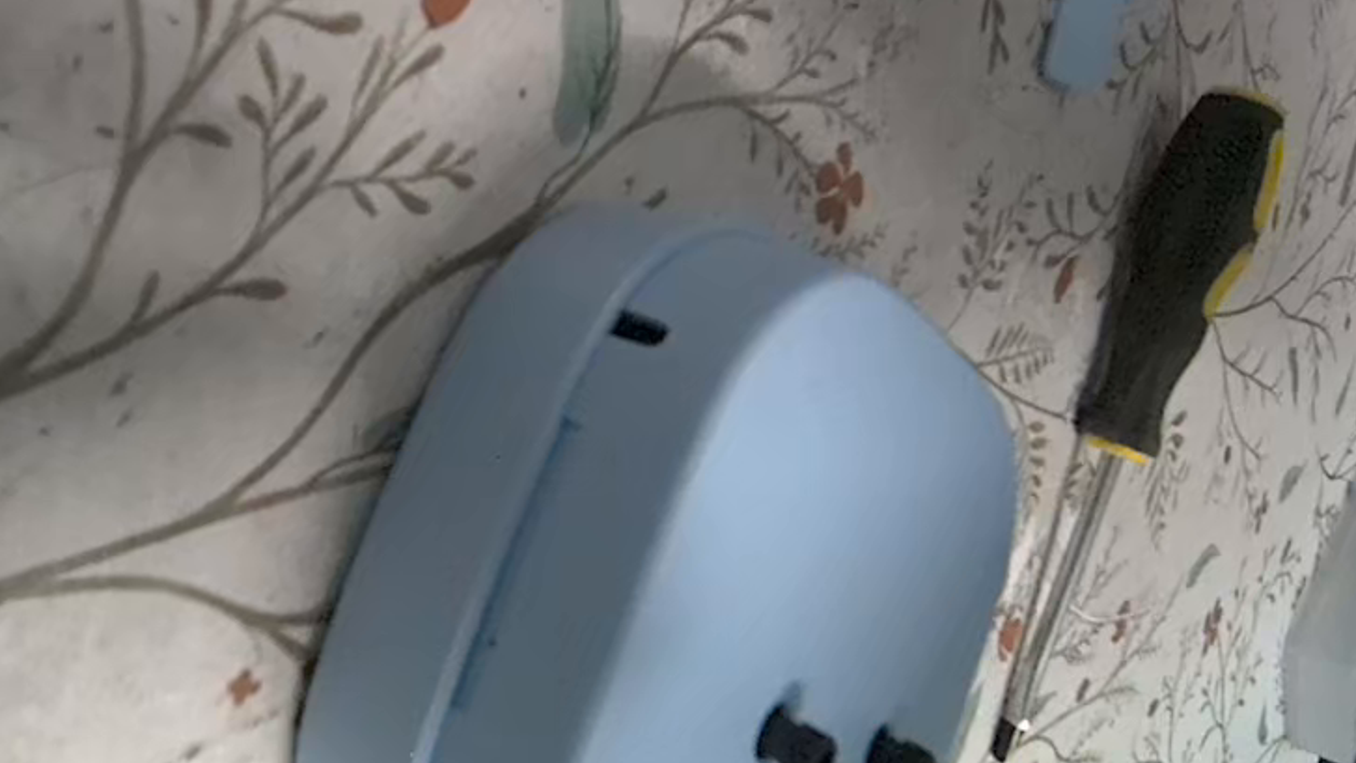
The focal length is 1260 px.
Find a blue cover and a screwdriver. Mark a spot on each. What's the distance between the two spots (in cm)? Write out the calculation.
Blue cover: at (692, 530), depth ≈ 12.0 cm
Screwdriver: at (1202, 213), depth ≈ 27.3 cm
Difference in the image plane ≈ 14.0 cm
Depth difference = 27.3 - 12.0 = 15.3 cm
Total distance = √(difference in the image plane² + depth difference²) = √(14.0² + 15.3²) = 20.7 cm
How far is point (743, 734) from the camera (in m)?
0.133
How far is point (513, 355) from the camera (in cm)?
13.4
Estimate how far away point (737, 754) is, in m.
0.134
